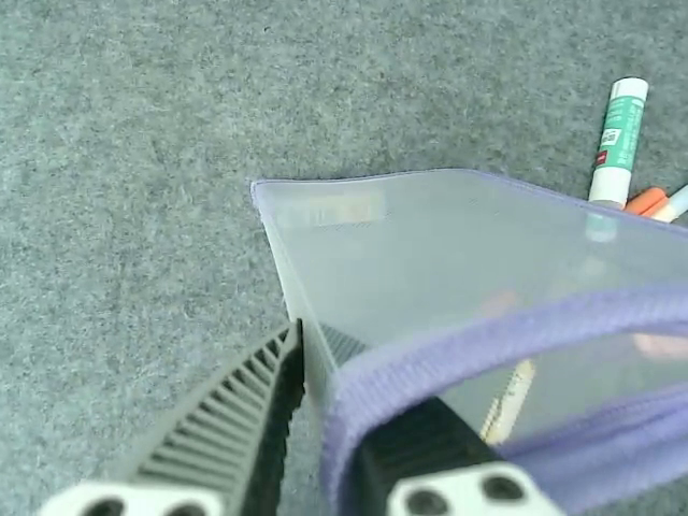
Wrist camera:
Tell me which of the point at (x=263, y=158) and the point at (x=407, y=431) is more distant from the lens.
The point at (x=263, y=158)

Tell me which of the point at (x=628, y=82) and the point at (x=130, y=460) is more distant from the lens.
The point at (x=628, y=82)

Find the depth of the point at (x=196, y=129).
Roughly 28.5 centimeters

